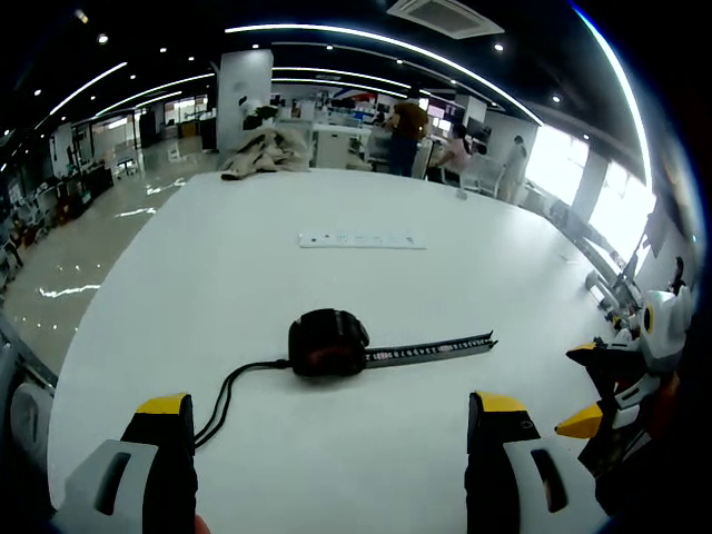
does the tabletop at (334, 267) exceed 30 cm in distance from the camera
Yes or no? Yes
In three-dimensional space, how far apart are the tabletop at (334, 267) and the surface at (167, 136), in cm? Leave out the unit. 660.4
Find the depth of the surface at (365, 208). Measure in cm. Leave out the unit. 65.8
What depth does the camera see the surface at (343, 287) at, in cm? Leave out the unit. 39.8
